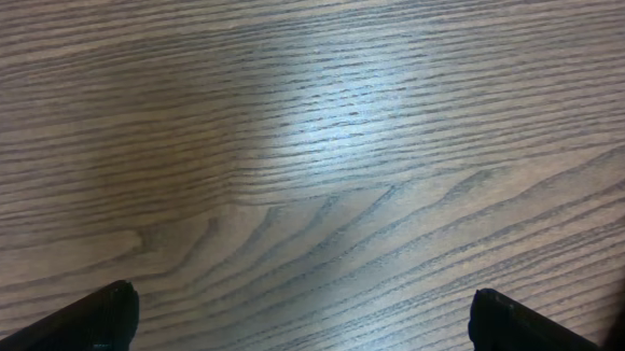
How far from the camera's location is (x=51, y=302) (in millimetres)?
173

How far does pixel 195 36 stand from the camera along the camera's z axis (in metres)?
0.166

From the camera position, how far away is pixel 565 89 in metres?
0.189

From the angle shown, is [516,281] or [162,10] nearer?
[162,10]

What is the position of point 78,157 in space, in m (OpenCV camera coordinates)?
(-0.114, -0.009, 0.167)

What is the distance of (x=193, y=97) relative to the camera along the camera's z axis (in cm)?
16.9

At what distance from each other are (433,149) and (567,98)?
0.079 metres

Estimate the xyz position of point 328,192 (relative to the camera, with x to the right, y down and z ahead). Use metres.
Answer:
(0.008, 0.009, 0.181)

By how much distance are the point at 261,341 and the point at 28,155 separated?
149mm

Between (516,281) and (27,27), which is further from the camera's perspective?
(516,281)

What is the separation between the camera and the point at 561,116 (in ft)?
0.624

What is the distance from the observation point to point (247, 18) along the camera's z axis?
0.550 feet

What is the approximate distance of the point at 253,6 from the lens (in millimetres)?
167

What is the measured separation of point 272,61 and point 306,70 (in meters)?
0.017

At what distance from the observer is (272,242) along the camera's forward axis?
18.1cm

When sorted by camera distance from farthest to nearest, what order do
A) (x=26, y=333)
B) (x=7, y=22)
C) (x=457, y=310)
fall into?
1. (x=457, y=310)
2. (x=7, y=22)
3. (x=26, y=333)

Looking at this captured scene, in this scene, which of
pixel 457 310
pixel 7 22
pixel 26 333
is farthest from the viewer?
pixel 457 310

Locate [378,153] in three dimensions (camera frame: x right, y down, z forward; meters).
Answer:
(0.034, -0.011, 0.182)

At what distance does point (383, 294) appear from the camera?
19.1 centimetres

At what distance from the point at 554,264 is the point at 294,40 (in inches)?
7.47

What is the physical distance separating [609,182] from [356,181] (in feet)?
0.476

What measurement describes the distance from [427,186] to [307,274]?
0.078 metres

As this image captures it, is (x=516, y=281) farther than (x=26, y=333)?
Yes
